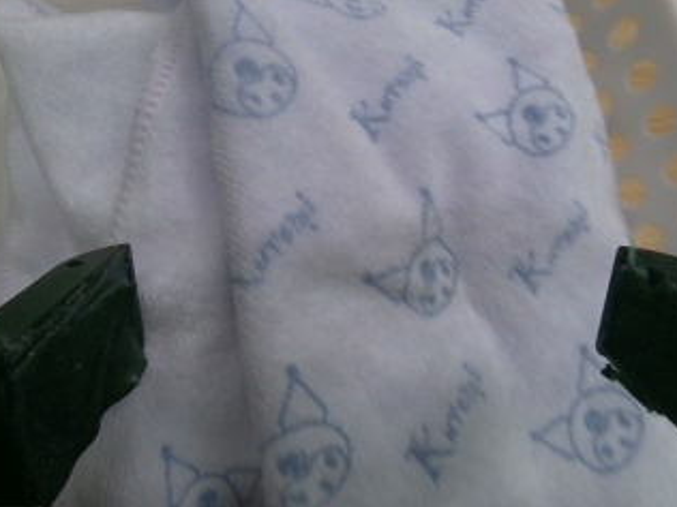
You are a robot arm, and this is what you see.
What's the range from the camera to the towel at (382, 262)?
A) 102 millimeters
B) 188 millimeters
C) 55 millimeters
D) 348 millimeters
A
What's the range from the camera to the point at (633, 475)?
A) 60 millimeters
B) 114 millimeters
B
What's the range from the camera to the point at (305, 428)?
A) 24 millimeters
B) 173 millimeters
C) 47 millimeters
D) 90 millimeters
D
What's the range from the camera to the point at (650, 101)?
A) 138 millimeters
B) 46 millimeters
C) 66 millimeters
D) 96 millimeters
A
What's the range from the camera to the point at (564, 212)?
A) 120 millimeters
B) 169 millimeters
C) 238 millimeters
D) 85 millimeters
A
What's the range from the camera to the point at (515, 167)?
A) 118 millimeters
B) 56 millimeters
A
